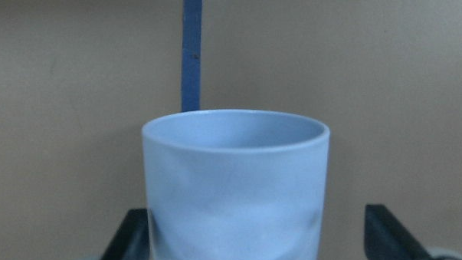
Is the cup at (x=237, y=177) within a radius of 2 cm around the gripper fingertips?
no
